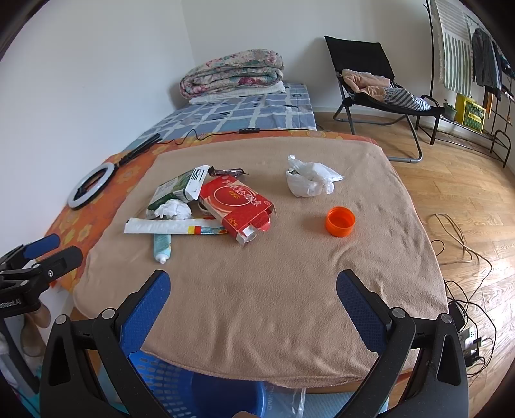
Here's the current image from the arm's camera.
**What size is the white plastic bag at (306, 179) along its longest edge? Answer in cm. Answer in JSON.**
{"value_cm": 8.9}

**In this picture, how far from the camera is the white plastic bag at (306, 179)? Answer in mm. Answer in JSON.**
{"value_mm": 331}

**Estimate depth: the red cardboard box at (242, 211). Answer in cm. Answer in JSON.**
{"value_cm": 31.4}

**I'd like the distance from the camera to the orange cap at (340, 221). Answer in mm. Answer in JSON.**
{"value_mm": 299}

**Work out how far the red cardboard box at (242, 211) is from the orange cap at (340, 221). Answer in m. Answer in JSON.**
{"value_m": 0.161}

